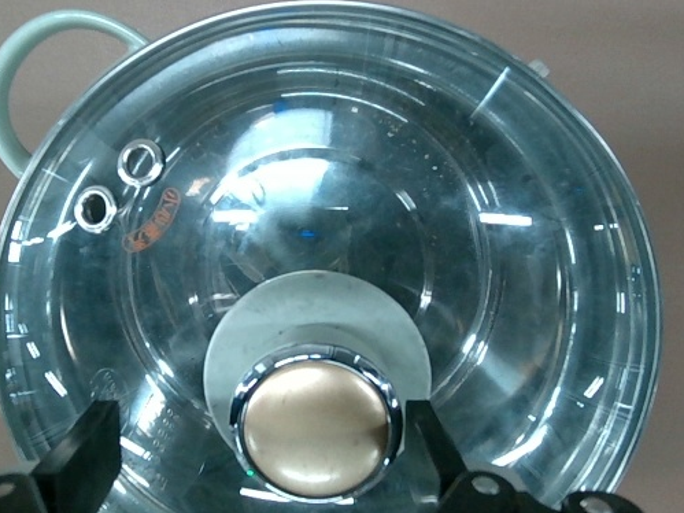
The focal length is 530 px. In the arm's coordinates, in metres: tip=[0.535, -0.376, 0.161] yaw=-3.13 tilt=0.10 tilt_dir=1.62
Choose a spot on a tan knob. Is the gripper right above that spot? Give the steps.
Tan knob: pixel (315, 425)
Going straight down, the gripper lands at: (263, 415)
Error right in the image: about 0.015 m
Error up in the image: about 0.013 m
Image right, in the arm's axes = (cos(yaw), sin(yaw)) = (cos(-3.13), sin(-3.13)) = (-1.000, -0.012)
Image up, in the arm's axes = (-sin(yaw), cos(yaw)) = (0.012, -1.000)
Move = error right * image right + error up * image up = 0.015 * (-1.000, -0.012) + 0.013 * (0.012, -1.000) = (-0.015, -0.013) m
Target = tip + move = (0.535, -0.376) + (-0.015, -0.013) = (0.520, -0.389) m
Length of the move = sqrt((-0.015)^2 + (-0.013)^2) = 0.01985 m
Lined up (within 0.02 m)? 0.01985 < 0.02, so yes
